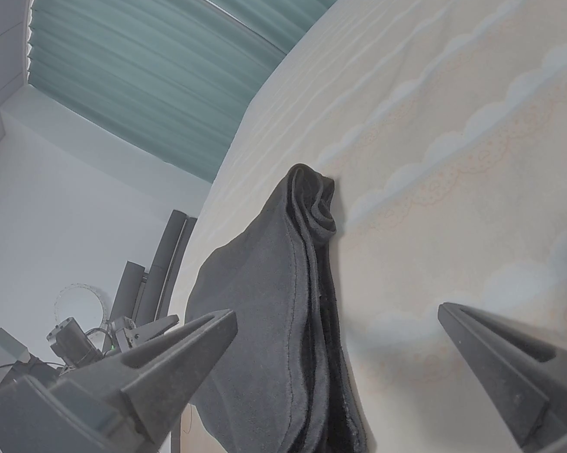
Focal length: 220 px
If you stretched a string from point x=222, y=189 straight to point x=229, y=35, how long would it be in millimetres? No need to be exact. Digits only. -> 1366
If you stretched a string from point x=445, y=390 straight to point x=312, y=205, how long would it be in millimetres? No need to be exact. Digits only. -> 128
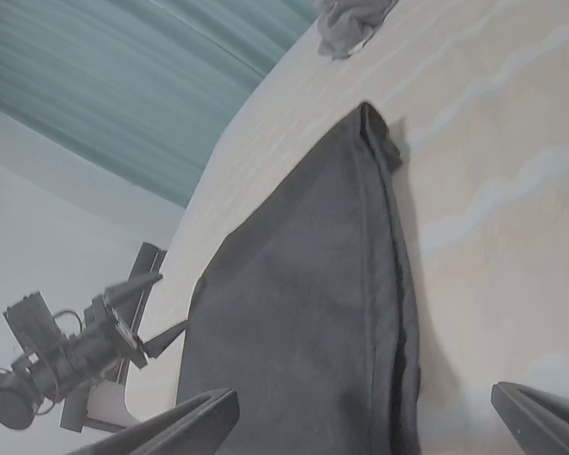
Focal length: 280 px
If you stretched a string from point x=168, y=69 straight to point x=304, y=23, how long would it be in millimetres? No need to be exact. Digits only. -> 928
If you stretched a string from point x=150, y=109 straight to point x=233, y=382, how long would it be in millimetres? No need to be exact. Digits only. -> 2303
